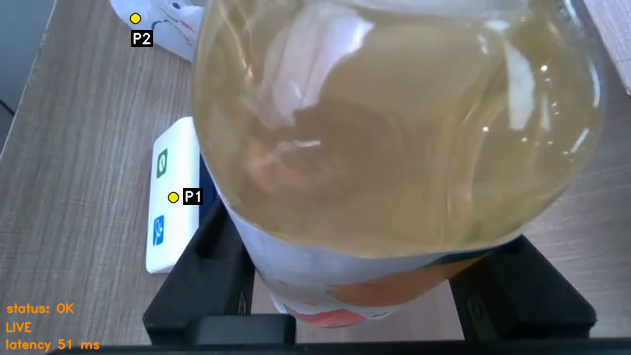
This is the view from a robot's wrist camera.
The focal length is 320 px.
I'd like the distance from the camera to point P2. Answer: about 24.4 centimeters
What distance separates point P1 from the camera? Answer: about 19.3 centimeters
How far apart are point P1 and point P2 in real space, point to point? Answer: about 15.2 centimeters
